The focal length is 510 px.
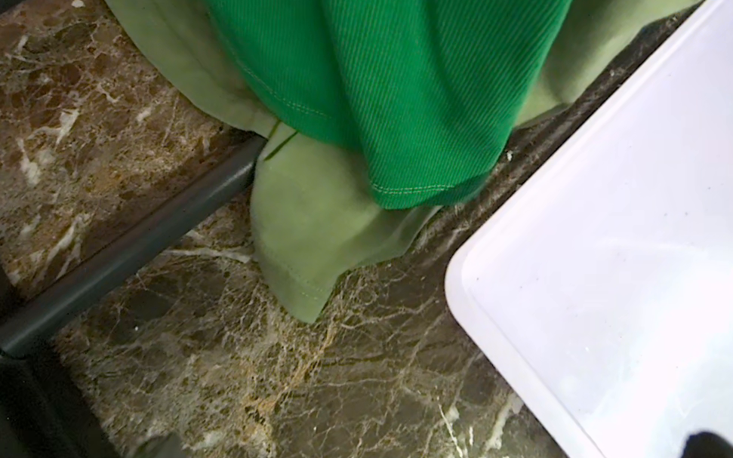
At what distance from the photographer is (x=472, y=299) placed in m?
0.203

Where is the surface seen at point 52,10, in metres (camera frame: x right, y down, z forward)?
(-0.187, -0.125, 0.319)

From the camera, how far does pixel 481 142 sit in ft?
0.697

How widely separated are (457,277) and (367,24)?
0.098 metres

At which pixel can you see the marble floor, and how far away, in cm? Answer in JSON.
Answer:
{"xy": [264, 436], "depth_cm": 27.9}

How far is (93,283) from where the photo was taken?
0.262 metres

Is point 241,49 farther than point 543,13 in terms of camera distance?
Yes

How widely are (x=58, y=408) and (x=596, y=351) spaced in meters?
0.269

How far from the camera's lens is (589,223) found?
0.290 metres

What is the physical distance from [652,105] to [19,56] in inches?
15.16

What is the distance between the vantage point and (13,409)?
9.95 inches

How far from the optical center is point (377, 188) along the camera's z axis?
24.3cm

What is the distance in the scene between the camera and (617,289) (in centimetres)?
28.4

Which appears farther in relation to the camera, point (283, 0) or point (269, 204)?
point (269, 204)

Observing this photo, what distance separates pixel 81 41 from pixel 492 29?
0.879 ft

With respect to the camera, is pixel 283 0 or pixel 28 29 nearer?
pixel 283 0

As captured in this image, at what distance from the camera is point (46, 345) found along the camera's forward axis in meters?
0.284

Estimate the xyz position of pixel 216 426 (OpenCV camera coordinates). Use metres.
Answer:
(-0.073, 0.091, 0.281)
